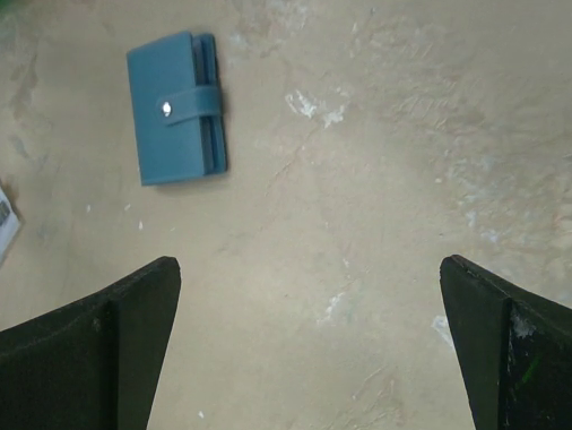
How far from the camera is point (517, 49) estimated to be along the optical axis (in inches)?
8.82

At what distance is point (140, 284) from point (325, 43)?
0.22 metres

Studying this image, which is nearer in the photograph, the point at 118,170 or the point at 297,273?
the point at 297,273

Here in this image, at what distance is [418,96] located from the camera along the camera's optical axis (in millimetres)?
253

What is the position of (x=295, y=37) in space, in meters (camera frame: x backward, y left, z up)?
(-0.292, -0.007, 0.117)

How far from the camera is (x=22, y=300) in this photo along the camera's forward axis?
49.7 cm

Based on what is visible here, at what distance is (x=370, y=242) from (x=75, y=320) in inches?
8.19

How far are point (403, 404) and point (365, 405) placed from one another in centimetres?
2.6

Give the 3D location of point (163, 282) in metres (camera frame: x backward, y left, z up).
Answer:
(-0.134, 0.036, -0.020)

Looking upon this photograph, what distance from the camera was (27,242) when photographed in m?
0.48

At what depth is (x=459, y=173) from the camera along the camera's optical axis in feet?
0.80

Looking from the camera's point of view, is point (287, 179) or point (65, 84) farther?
point (65, 84)

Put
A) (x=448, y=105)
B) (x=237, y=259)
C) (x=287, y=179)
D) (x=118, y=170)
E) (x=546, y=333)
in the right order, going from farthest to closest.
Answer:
(x=118, y=170), (x=237, y=259), (x=287, y=179), (x=448, y=105), (x=546, y=333)

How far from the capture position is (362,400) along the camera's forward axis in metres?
0.29

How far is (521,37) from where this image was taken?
22.2 centimetres

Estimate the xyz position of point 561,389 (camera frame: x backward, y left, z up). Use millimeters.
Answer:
(-75, -49, -31)

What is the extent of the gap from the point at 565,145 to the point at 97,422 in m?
0.23

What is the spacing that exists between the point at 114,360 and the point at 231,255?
0.767 ft

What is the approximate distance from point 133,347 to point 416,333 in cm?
19.6

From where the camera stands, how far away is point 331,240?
0.953ft

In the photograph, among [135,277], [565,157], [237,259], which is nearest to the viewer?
[135,277]

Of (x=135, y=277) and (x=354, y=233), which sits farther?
(x=354, y=233)

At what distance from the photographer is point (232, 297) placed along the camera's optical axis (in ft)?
1.11
